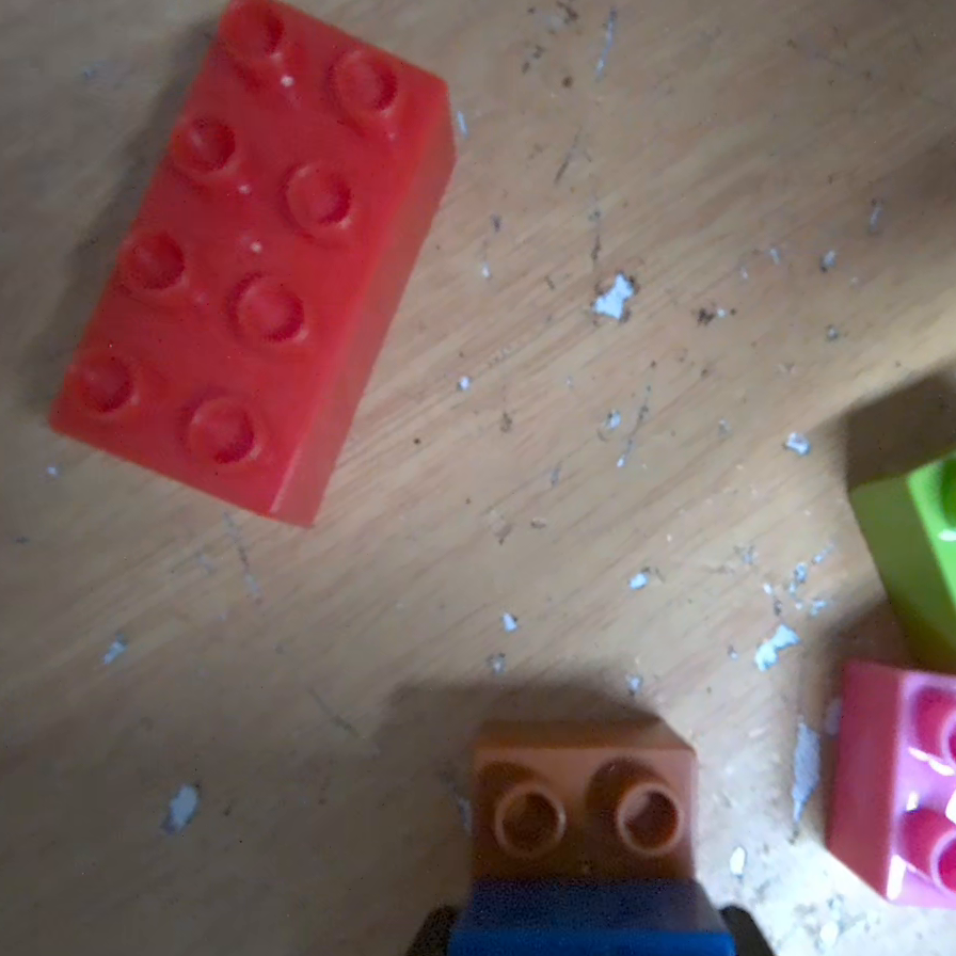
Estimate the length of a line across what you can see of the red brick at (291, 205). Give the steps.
Actual size ≈ 5.9 cm
Opposite edges: (176, 480), (361, 40)
Apparent size = √((361 − 176)² + (480 − 40)²) = 477 px
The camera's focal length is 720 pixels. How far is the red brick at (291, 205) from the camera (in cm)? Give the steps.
Depth = focal length × actual size / apparent size = 720 × 5.9 / 477 = 8.9 cm
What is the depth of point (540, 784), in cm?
9.1
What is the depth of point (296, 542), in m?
0.11
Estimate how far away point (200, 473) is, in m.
0.09
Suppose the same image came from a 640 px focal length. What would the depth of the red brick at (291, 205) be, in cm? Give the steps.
Depth = focal length × actual size / apparent size = 640 × 5.9 / 477 = 7.9 cm
